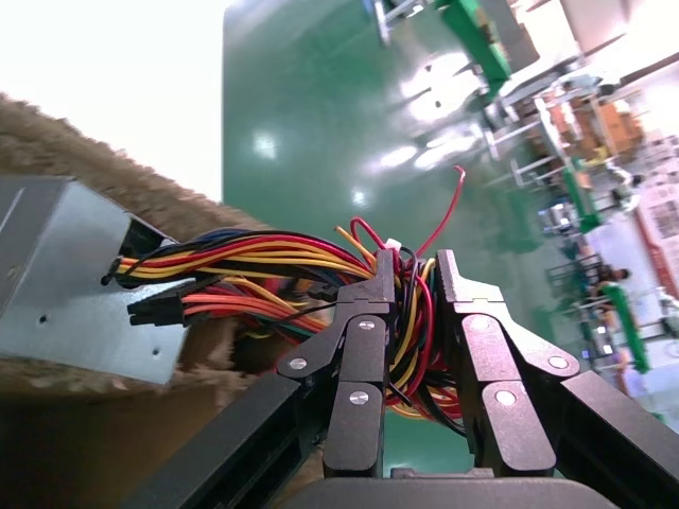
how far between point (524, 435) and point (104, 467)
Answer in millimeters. About 320 millimetres.
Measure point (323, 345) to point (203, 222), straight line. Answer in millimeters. About 233 millimetres.
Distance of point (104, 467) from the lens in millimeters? About 315 millimetres.
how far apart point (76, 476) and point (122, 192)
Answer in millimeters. About 189 millimetres.
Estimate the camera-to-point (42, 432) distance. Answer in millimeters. About 326 millimetres.
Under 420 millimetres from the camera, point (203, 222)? Yes.
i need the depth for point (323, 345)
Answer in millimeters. About 107 millimetres.
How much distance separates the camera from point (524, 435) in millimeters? About 76 millimetres.
